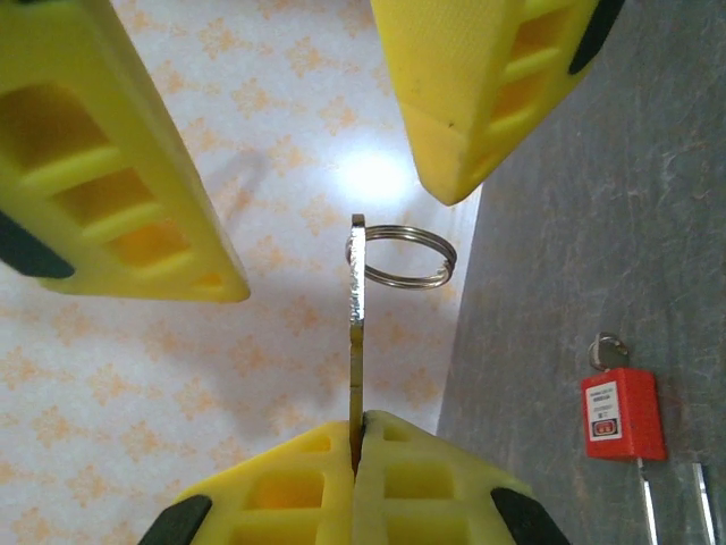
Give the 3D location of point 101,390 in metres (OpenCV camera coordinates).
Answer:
(-0.356, 0.162, 0.615)

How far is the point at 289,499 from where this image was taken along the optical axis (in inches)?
2.87

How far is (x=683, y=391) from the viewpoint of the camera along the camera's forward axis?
0.727 ft

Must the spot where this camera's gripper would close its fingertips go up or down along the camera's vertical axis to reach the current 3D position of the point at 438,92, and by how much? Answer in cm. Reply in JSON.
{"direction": "up", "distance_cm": 6.9}

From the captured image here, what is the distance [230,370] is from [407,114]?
0.584 metres

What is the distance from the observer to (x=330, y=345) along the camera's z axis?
62.9 centimetres

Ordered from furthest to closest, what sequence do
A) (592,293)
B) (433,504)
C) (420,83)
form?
1. (592,293)
2. (420,83)
3. (433,504)

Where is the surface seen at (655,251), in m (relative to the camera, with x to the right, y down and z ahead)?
(0.175, -0.013, 0.260)

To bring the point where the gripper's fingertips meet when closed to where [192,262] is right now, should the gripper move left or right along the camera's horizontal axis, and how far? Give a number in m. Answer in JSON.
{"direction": "left", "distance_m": 0.028}

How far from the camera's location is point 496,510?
5.8cm

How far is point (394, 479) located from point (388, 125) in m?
0.613

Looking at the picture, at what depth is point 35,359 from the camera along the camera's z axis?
0.609 meters

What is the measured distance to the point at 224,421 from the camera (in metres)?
0.623

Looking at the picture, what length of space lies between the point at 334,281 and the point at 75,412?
1.320 feet

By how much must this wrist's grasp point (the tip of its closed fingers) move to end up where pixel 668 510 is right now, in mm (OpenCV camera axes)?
(152, 82, 124)

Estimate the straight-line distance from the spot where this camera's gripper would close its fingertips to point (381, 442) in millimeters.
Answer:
17

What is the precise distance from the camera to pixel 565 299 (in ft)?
1.151

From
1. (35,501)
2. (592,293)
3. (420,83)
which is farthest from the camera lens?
(35,501)

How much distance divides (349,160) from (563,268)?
0.357m

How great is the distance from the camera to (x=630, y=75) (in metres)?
0.319

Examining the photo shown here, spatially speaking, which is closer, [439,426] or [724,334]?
[724,334]

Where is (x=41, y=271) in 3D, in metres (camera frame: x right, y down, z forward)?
(-0.043, 0.000, 0.061)

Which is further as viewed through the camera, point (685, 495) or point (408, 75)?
point (685, 495)

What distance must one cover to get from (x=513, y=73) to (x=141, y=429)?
2.245 ft

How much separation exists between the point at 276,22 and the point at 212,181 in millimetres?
242

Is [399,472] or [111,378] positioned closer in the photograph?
[399,472]

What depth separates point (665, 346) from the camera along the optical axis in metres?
0.239
